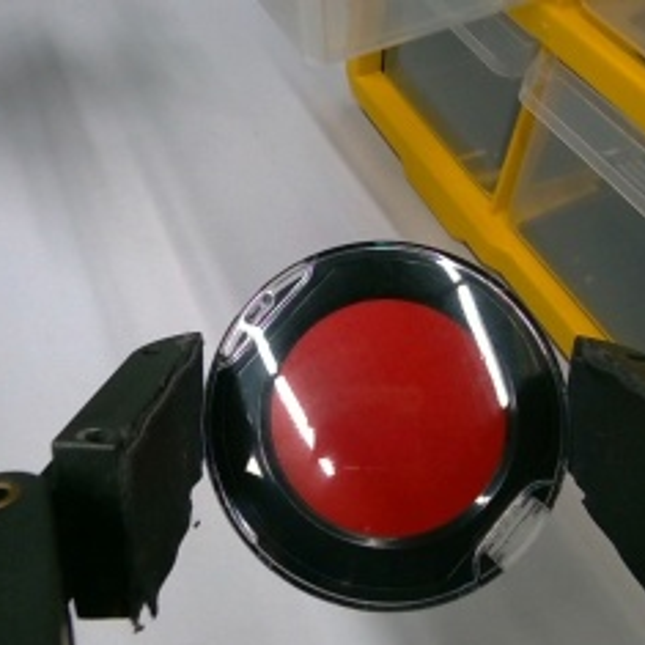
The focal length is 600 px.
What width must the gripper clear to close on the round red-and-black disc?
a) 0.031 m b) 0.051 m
b
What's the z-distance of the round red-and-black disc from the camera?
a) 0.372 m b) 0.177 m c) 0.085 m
c
